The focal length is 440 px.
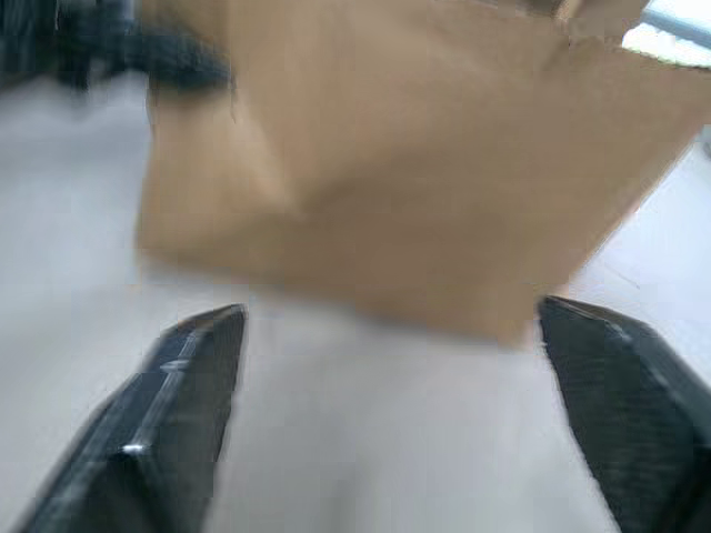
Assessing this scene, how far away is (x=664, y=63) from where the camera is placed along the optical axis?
0.438 feet

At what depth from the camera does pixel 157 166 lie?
19.8 cm

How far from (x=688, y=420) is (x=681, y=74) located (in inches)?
4.99

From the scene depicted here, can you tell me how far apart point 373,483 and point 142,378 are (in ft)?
0.41

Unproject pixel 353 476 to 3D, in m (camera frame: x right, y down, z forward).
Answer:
(0.001, 0.079, 0.163)

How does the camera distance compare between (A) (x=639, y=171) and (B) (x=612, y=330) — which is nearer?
(B) (x=612, y=330)

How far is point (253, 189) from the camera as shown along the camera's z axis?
0.18 m

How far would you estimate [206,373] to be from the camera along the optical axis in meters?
0.07

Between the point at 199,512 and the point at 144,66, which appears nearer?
the point at 199,512

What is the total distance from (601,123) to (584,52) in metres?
0.03

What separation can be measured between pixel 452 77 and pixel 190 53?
10.7cm

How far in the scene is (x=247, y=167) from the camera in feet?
0.60

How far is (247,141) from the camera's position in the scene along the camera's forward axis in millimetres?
179

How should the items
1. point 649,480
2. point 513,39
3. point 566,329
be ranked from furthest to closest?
1. point 513,39
2. point 566,329
3. point 649,480

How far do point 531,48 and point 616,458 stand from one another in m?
0.12

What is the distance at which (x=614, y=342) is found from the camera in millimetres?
72

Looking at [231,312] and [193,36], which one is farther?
[193,36]

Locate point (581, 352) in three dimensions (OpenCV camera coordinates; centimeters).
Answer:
(4.4, 1.6, 8.2)

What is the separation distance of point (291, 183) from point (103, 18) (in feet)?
0.32

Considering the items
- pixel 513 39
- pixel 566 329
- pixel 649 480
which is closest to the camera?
pixel 649 480

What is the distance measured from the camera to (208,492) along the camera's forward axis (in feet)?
0.24

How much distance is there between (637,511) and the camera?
2.59 inches

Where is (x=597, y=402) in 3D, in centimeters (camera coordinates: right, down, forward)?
(4.4, 2.4, 7.6)
